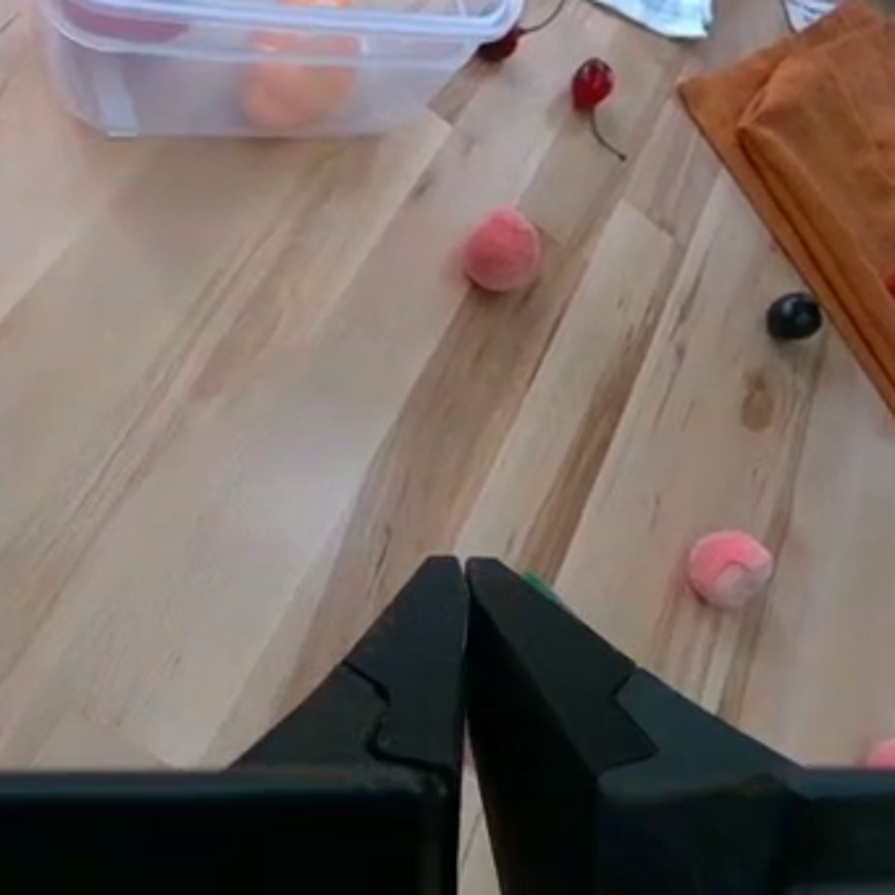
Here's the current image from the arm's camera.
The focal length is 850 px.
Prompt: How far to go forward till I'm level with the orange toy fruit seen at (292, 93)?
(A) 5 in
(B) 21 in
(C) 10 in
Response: (C)

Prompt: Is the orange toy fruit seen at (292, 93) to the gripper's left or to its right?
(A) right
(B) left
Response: (B)

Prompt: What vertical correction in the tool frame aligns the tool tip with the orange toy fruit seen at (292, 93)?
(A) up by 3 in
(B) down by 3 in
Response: (A)

